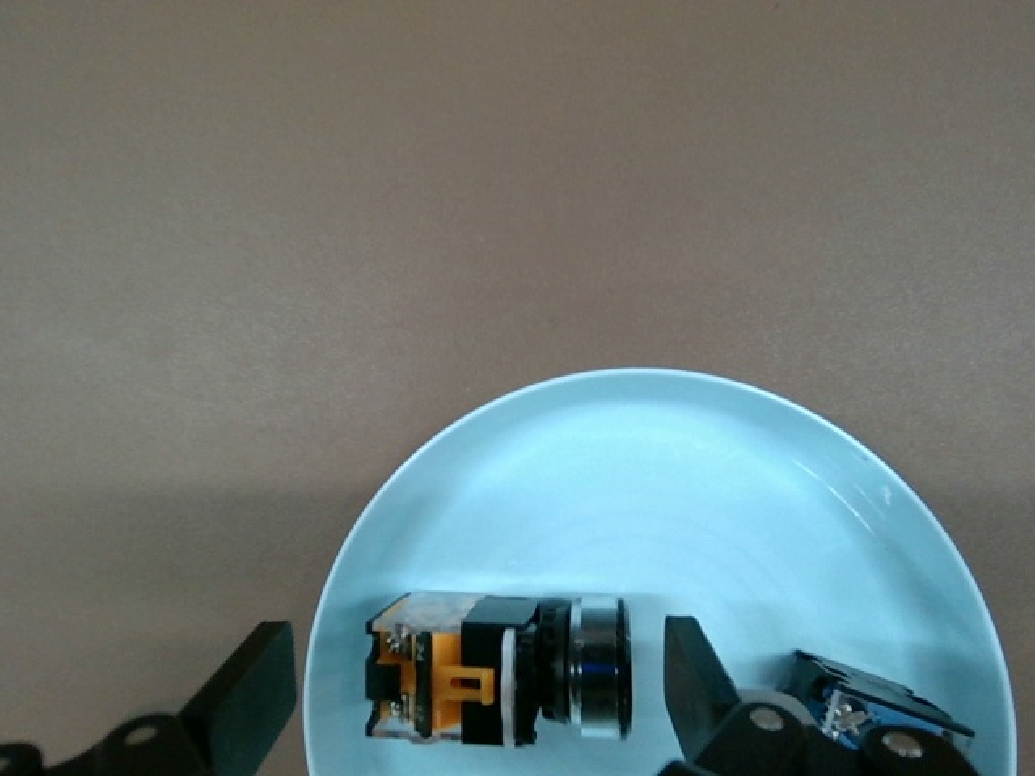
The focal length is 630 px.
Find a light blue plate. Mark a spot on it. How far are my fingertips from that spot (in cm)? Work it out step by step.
Where the fingertips would meet: at (483, 631), depth ≈ 16.4 cm
Light blue plate: at (676, 492), depth ≈ 18.1 cm
Forward = object depth − fingertip depth = 18.1 − 16.4 = 1.7 cm
Right of the fingertips ≈ 5.5 cm
Down from the fingertips ≈ -3.4 cm
Straight-line distance = √(forward² + right² + down²) = √(1.7² + 5.5² + (-3.4)²) = 6.7 cm
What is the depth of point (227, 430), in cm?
20.1
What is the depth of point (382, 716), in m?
0.158
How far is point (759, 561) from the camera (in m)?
0.177
